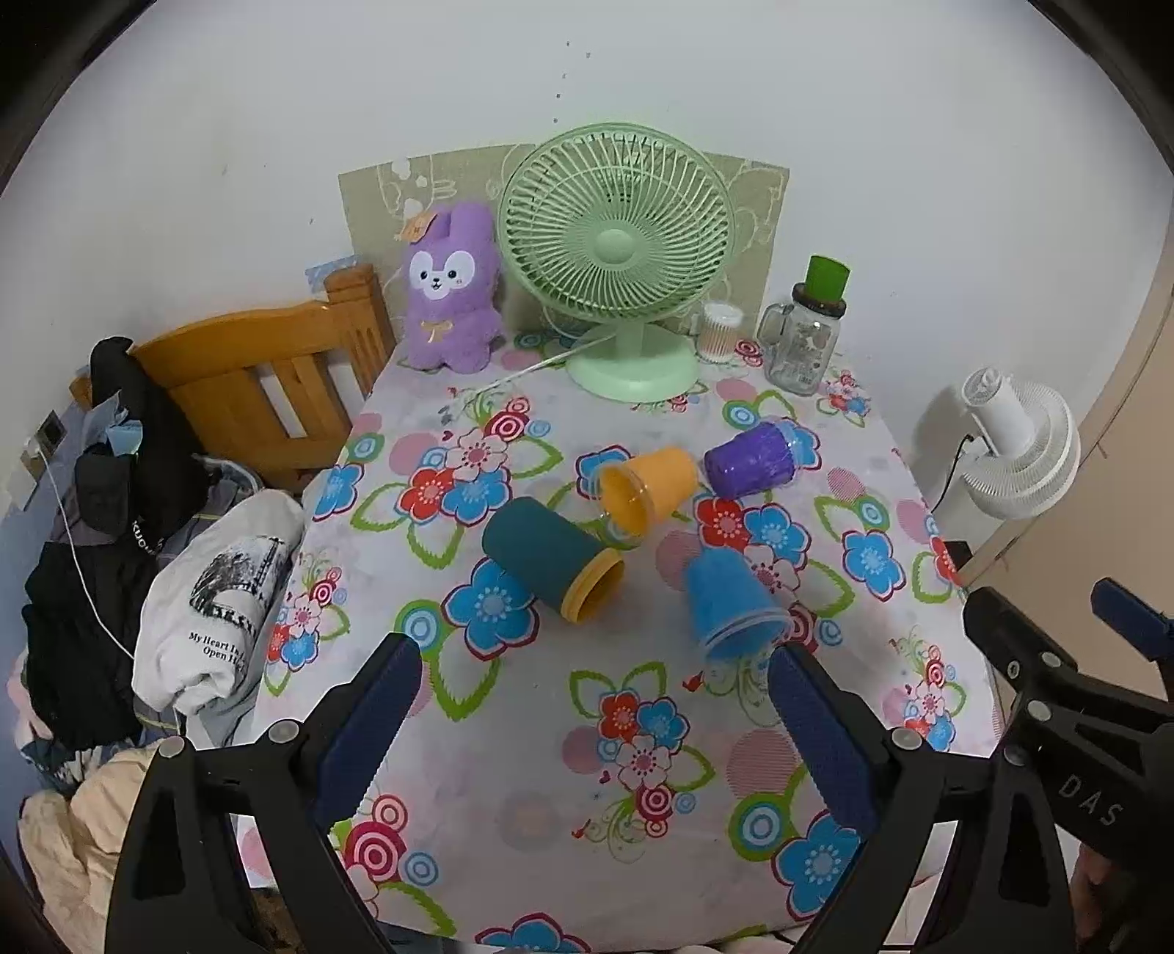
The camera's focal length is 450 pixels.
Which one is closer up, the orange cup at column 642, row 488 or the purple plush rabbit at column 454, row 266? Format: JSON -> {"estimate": "orange cup"}
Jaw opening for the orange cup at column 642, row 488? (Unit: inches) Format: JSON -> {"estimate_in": 2.3}
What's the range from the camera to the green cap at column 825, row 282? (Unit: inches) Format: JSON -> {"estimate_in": 17.1}
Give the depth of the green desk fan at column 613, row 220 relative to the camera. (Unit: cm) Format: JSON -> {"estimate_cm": 32.4}
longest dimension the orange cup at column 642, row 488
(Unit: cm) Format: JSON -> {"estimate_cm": 9.4}
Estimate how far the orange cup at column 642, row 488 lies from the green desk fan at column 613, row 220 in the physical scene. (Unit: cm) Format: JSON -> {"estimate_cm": 23.1}
